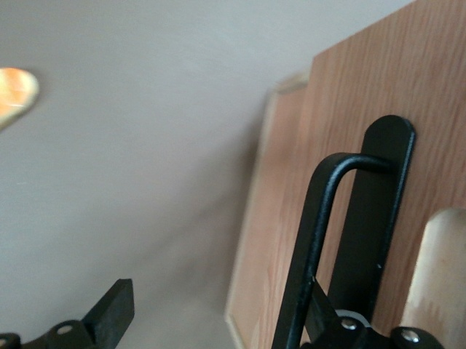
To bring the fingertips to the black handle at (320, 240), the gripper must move 5 cm right, 3 cm up and 3 cm back.
